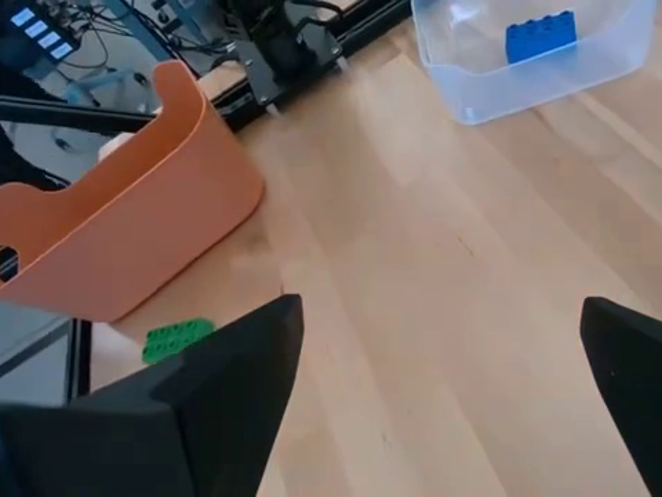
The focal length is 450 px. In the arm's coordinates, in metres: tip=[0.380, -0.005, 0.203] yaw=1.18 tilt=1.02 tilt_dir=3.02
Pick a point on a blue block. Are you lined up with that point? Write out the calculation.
Blue block: pixel (534, 36)
Spot straight below the gripper: (548, 459)
Gap right in the picture ≈ 0.058 m (as if seen from straight overhead; perspective puts the point's pixel left of the landing spot)
Gap up in the picture ≈ 0.357 m
Picture right, in the arm's axes = (cos(yaw), sin(yaw)) = (cos(1.18), sin(1.18)) = (0.381, 0.925)
Picture up, in the arm's axes = (-sin(yaw), cos(yaw)) = (-0.925, 0.381)
Move = gap right * picture right + gap up * picture up = 0.058 * (0.381, 0.925) + 0.357 * (-0.925, 0.381) = (-0.308, 0.190) m
Goal = tip + move = (0.380, -0.005) + (-0.308, 0.190) = (0.072, 0.185) m
Distance to move = sqrt((-0.308)^2 + 0.190^2) = 0.362 m
Lined up (within 0.02 m)? 0.362 >= 0.02, so no
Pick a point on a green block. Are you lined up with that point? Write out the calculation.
Green block: pixel (170, 338)
Spot straight below the gripper: (548, 459)
Gap right in the picture ≈ -0.312 m
Gap up in the picture ≈ 0.115 m
Picture right, in the arm's axes = (cos(yaw), sin(yaw)) = (cos(1.18), sin(1.18)) = (0.381, 0.925)
Picture up, in the arm's axes = (-sin(yaw), cos(yaw)) = (-0.925, 0.381)
Move = gap right * picture right + gap up * picture up = -0.312 * (0.381, 0.925) + 0.115 * (-0.925, 0.381) = (-0.225, -0.245) m
Goal = tip + move = (0.380, -0.005) + (-0.225, -0.245) = (0.155, -0.250) m
Distance to move = sqrt((-0.225)^2 + (-0.245)^2) = 0.333 m
Lined up (within 0.02 m)? 0.333 >= 0.02, so no
